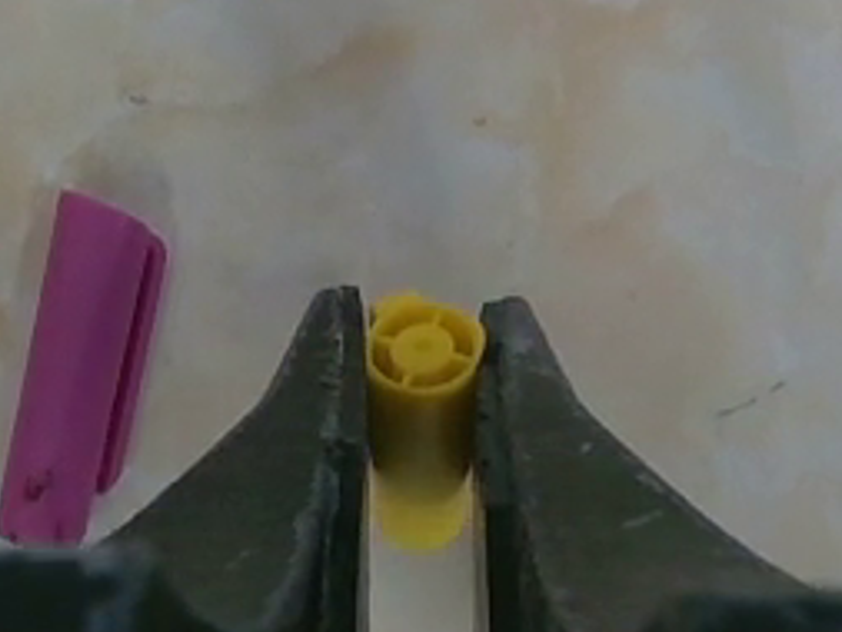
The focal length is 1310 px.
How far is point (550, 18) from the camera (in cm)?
18.7
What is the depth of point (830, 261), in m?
0.201
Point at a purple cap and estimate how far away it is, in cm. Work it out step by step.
Pixel: (94, 320)
Edge pixels: (28, 364), (136, 386)
Size in the image = sqrt((136 - 28)^2 + (386 - 364)^2) = 110 px
Physical size ≈ 1.4 cm
Distance = focal length * physical size / size in the image = 1310 * 1.4 / 110 = 16.7 cm
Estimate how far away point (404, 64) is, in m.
0.180
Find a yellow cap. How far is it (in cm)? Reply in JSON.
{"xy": [421, 347], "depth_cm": 12.9}
